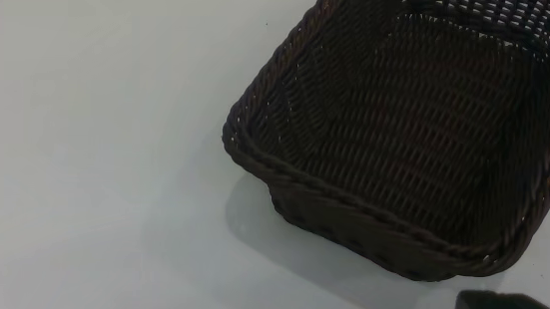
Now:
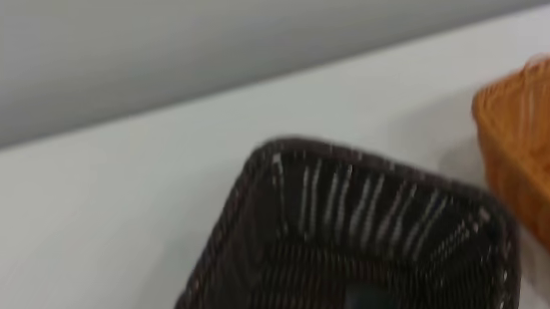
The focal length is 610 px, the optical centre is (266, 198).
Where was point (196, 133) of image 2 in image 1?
out of view
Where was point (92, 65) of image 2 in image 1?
out of view
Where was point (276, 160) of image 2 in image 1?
out of view
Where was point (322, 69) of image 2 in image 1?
out of view
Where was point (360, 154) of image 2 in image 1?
out of view
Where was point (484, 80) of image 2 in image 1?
out of view
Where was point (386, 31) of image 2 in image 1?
out of view
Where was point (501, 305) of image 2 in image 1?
out of view
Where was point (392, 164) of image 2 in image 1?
out of view
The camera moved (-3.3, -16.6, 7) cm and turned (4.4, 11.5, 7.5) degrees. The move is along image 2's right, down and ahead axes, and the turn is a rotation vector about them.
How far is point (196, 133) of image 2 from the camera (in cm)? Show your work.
Match in image 1: out of view, so can't triangulate
Depth by eye ≈ 64.4 cm
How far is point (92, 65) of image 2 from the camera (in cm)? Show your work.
Match in image 1: out of view, so can't triangulate
Depth by eye ≈ 66.2 cm
